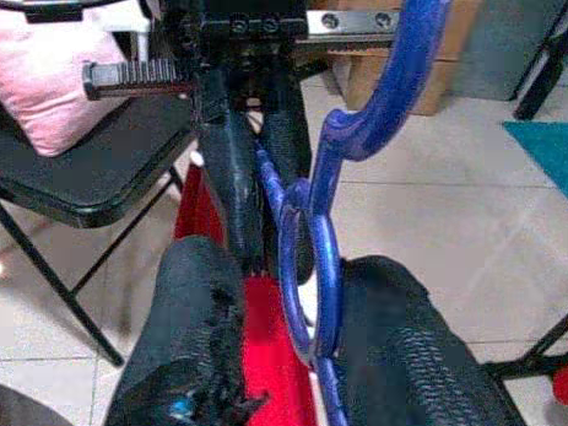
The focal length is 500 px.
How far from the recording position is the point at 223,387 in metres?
0.061

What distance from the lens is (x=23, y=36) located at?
2.366 ft

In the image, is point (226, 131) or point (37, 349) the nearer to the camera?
point (226, 131)

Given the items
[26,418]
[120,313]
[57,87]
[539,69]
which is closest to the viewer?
[26,418]

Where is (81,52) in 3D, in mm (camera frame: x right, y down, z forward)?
(-330, -261, 788)

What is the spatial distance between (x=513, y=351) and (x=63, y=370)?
0.874m

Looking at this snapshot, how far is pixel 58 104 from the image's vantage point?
783 mm

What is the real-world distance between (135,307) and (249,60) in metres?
0.946

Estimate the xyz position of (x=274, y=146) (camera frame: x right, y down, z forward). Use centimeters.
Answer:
(-0.4, -2.1, 15.5)

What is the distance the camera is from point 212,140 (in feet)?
0.499

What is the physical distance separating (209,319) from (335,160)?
0.031m

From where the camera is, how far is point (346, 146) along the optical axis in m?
0.071

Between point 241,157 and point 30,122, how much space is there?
0.763 m

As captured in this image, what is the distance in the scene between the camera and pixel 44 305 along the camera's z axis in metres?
0.993

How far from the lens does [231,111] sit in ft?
0.510

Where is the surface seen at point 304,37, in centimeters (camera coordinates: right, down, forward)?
(0.6, -5.8, 16.5)

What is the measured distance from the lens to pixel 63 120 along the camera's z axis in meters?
0.801

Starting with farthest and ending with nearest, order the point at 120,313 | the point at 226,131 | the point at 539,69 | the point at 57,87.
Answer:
the point at 539,69 → the point at 120,313 → the point at 57,87 → the point at 226,131

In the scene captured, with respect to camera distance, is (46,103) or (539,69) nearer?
(46,103)

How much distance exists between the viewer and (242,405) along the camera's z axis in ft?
0.206

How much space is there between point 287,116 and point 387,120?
0.322 ft

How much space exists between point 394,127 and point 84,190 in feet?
2.620

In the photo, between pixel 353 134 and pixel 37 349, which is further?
pixel 37 349
